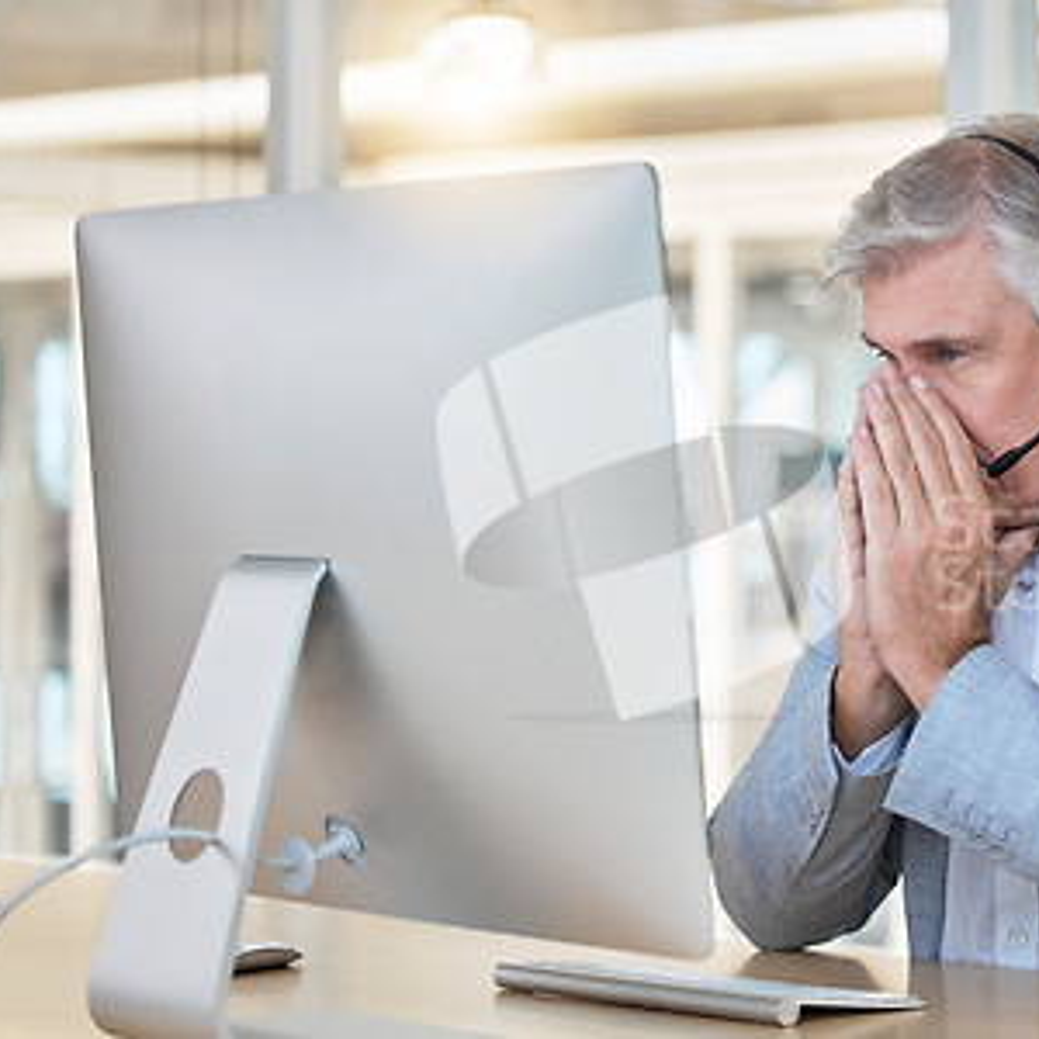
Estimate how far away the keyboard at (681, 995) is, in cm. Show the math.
Endpoints: (494, 968), (908, 1011)
Real size ≈ 26.0 cm
Size in pixels = sqrt((908 - 494)^2 + (1011 - 968)^2) = 416 px
Focal length ≈ 3740 px
Distance = focal length * real size / size in pixels = 3740 * 26.0 / 416 = 233.8 cm
